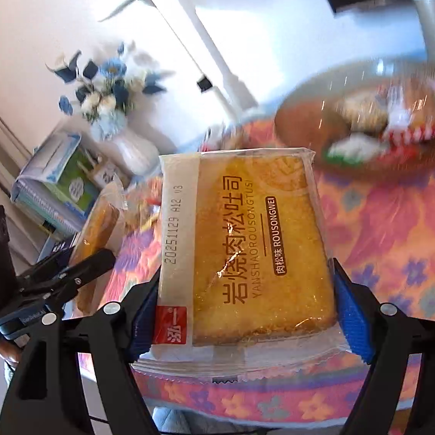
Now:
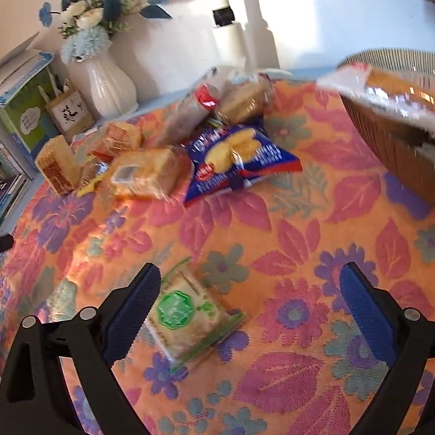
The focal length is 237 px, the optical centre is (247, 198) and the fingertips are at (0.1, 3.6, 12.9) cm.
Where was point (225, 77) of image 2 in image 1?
[216, 138]
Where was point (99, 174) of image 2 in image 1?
[154, 214]
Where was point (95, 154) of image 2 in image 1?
[147, 201]
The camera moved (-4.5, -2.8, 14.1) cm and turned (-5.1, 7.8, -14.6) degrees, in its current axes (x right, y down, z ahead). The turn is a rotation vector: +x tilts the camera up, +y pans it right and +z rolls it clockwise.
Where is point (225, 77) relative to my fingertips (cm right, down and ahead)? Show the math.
Same point in image 1: (216, 138)
Lens distortion: too large to triangulate
Estimated depth: about 20.1 cm
Right of the camera: about -2.1 cm
Down from the camera: about -11.4 cm
From the fingertips = (right, down, depth) - fingertips = (-2.1, -11.4, 20.1) - (0.1, 3.6, 12.9) = (-2.2, -15.0, 7.2) cm
Between the fingers? no
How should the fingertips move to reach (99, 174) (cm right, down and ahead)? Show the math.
Same point in image 1: (154, 214)
Lens distortion: too large to triangulate
Estimated depth: about 25.5 cm
Right of the camera: about -18.6 cm
Down from the camera: about -3.0 cm
From the fingertips = (right, down, depth) - fingertips = (-18.6, -3.0, 25.5) - (0.1, 3.6, 12.9) = (-18.7, -6.6, 12.6) cm
Between the fingers? no
